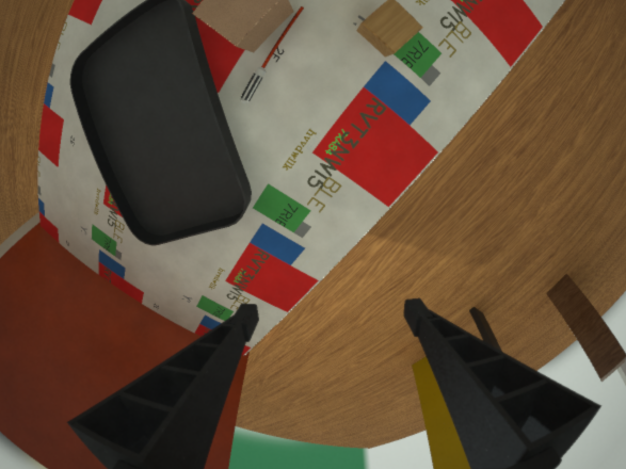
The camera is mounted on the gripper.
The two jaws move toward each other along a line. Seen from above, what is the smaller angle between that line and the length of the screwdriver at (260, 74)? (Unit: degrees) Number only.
56
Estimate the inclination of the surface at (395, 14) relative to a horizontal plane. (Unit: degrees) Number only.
0
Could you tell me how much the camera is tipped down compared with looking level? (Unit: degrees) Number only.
57
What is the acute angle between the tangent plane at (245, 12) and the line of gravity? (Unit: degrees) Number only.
90
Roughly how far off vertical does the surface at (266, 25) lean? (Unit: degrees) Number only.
0
